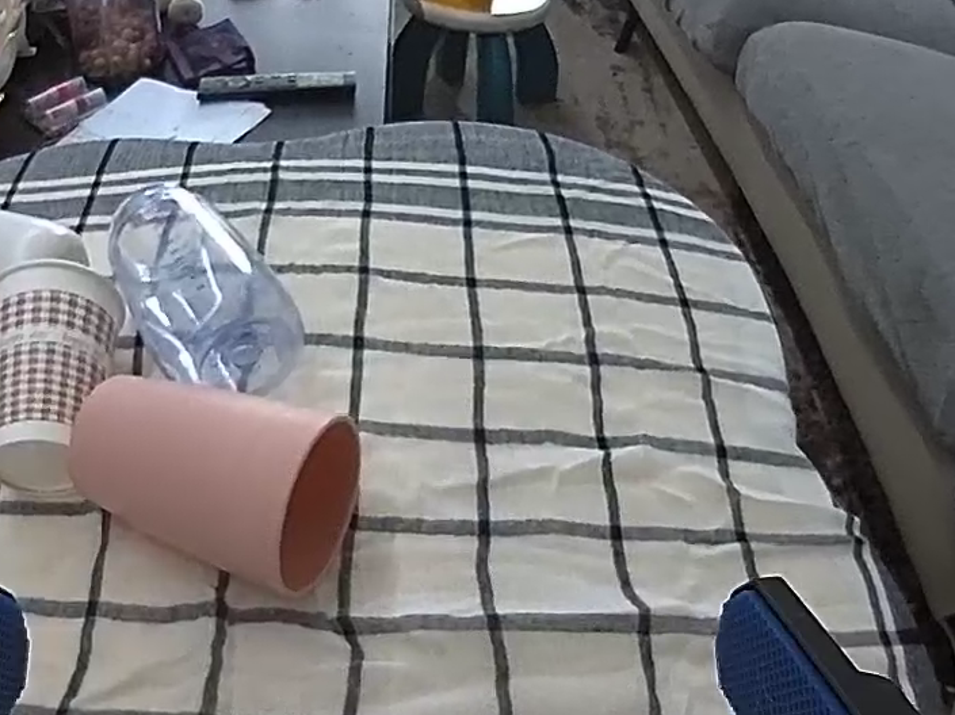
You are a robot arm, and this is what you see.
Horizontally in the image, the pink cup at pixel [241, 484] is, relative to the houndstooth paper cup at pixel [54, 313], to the right.
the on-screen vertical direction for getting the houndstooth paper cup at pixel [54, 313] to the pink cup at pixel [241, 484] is down
